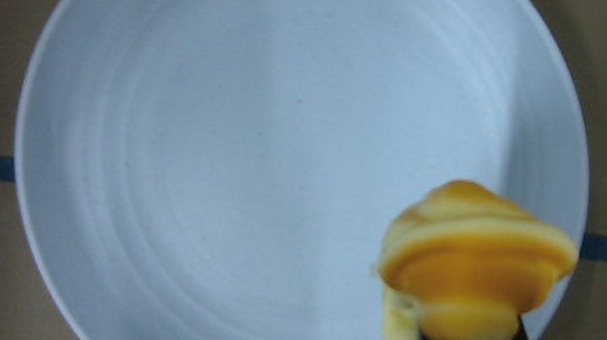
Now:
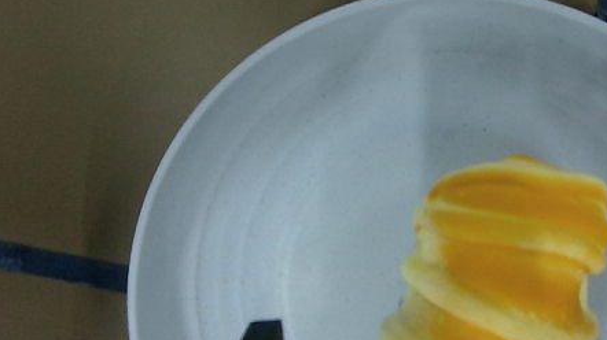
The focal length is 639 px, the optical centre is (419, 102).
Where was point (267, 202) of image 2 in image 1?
[132, 89]
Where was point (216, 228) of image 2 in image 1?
[86, 112]
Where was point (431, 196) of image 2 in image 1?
moved
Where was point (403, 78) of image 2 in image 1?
out of view
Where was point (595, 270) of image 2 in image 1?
moved
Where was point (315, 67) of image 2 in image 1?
out of view
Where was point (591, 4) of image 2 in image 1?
out of view
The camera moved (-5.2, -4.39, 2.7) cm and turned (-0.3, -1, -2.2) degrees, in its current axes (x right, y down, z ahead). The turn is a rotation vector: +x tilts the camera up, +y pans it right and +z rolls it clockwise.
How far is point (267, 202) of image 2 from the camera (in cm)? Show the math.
Match in image 1: (132, 89)
Lens distortion: small
With the camera's turn undone = (132, 89) rotated by (0.3, 1, 2.2) degrees = (146, 75)
Parallax in y = 75 - 202 = -127 px
Pixels from centre = 75 - 102 = -27 px
Depth = (focal length * move down - pixels from centre * move ahead) / parallax = (639 * (-4.39) - (-27) * 2.7) / (-127) = (-2805.21 - (-72.9)) / (-127) = -2732.31 / (-127) = 21.5 cm
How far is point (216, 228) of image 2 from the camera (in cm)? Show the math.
Match in image 1: (86, 112)
Lens distortion: small
With the camera's turn undone = (86, 112) rotated by (0.3, 1, 2.2) degrees = (100, 96)
Parallax in y = 96 - 228 = -132 px
Pixels from centre = 96 - 102 = -6 px
Depth = (focal length * move down - pixels from centre * move ahead) / parallax = (639 * (-4.39) - (-6) * 2.7) / (-132) = (-2805.21 - (-16.2)) / (-132) = -2789.01 / (-132) = 21.1 cm
